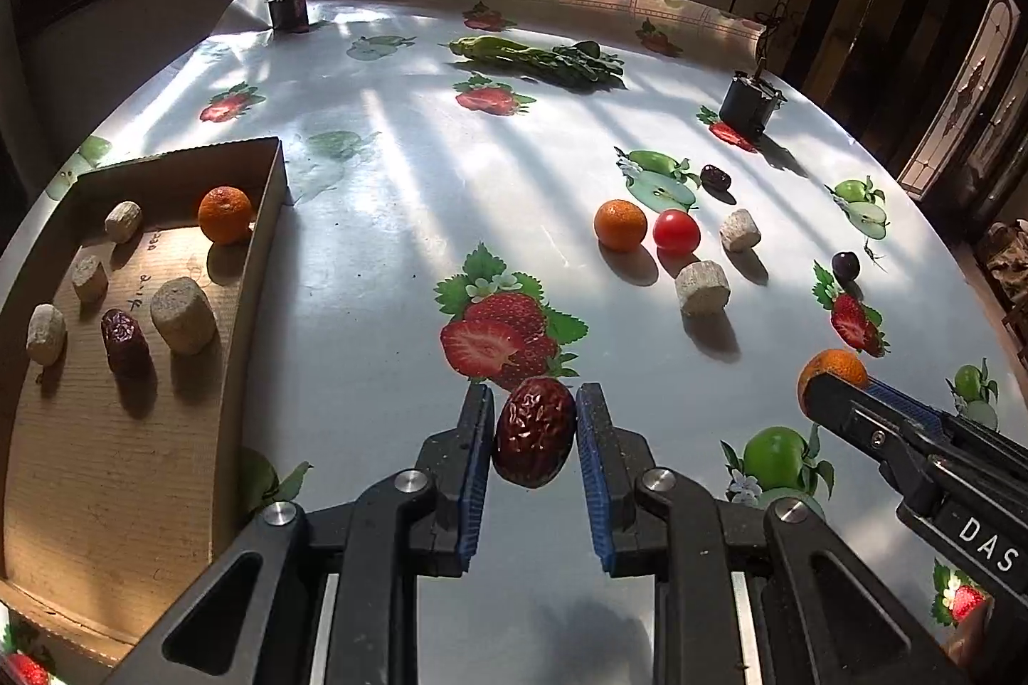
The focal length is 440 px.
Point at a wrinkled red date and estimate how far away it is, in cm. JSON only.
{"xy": [538, 417], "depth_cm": 11.1}
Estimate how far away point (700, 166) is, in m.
0.368
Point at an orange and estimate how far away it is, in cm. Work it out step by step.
Location: (621, 224)
Endpoints: (593, 225), (647, 225)
Span in the image = 647 - 593 = 54 px
Actual span: about 3.3 cm
Distance = focal length * actual span / span in the image = 440 * 3.3 / 54 = 26.9 cm
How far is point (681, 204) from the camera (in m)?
0.320
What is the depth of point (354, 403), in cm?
18.1
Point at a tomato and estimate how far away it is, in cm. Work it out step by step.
Location: (676, 234)
Endpoints: (676, 209), (676, 254)
Span in the image = 254 - 209 = 45 px
Actual span: about 2.9 cm
Distance = focal length * actual span / span in the image = 440 * 2.9 / 45 = 28.4 cm
